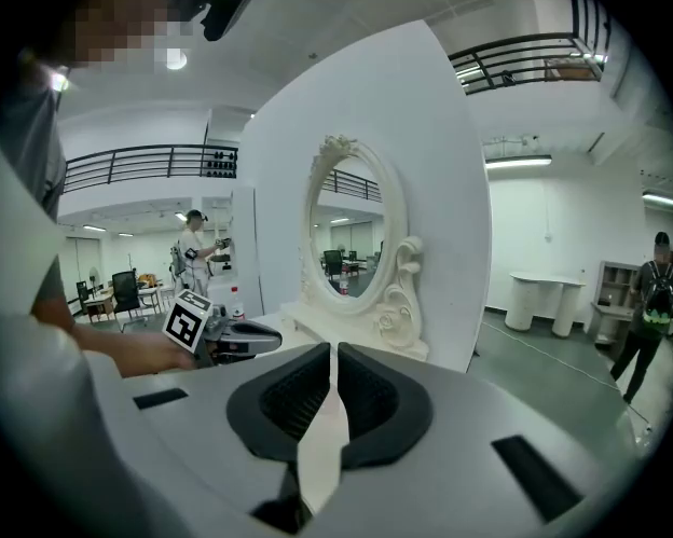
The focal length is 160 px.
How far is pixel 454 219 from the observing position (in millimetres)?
327

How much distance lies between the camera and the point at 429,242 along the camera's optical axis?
1.251 feet

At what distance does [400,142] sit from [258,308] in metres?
2.068

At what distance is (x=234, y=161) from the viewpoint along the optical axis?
3202 millimetres

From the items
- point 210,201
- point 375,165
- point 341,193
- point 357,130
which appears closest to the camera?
point 375,165

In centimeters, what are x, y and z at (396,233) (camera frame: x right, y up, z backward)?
(15.5, 9.2, -40.6)

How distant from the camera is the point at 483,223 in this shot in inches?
11.09

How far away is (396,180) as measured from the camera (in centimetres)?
39.6

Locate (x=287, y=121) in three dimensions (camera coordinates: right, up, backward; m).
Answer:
(-0.351, 1.069, -0.912)

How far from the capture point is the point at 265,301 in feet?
5.710

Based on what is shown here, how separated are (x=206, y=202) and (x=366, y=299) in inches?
168.10

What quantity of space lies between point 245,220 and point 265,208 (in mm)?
447

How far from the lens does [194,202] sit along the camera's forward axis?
2.677 m

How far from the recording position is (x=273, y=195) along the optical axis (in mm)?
1215

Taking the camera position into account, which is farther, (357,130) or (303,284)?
(303,284)

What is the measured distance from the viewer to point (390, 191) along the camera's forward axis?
400 mm

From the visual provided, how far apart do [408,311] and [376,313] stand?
110 mm

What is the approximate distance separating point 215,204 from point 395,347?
14.959 feet

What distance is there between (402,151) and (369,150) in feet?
0.333

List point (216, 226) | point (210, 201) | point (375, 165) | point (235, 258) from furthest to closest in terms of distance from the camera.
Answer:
point (216, 226)
point (210, 201)
point (235, 258)
point (375, 165)

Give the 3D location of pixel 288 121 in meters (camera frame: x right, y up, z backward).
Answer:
(-0.338, 1.053, -0.899)

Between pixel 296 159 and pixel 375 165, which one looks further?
pixel 296 159

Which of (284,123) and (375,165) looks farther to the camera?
(284,123)
